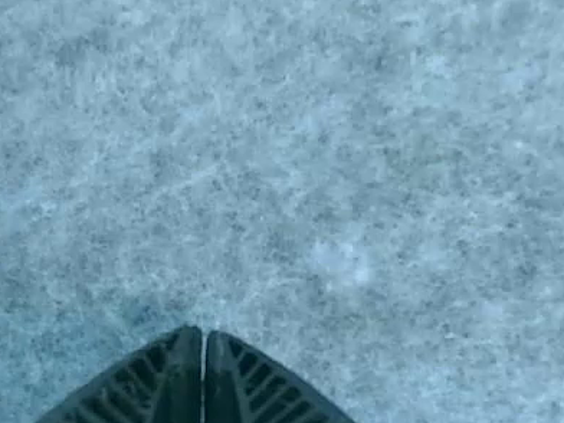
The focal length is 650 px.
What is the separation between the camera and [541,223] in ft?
0.455

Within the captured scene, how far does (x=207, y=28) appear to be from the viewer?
15.3cm

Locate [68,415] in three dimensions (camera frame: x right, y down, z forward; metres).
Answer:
(-0.033, 0.031, 0.097)

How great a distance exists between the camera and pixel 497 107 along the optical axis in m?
0.144

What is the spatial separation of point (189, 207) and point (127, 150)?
0.020 m

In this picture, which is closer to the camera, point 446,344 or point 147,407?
point 147,407

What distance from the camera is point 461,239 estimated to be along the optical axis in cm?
13.9

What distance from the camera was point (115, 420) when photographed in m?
0.099

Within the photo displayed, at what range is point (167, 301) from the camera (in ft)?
0.460

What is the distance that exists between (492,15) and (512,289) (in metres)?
0.061

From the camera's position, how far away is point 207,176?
14.5cm

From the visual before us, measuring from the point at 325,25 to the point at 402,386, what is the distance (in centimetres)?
8.2

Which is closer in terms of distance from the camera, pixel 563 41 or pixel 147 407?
pixel 147 407

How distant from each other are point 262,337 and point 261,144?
43 millimetres

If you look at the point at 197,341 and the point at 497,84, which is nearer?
the point at 197,341

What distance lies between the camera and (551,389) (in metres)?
0.133

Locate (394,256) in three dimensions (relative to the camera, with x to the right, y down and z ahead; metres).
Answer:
(0.024, 0.010, 0.140)

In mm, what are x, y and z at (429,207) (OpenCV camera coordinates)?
(31, -1, 141)

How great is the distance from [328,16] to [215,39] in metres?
0.027

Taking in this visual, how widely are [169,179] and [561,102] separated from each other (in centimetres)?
8.6

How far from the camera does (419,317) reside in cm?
13.7
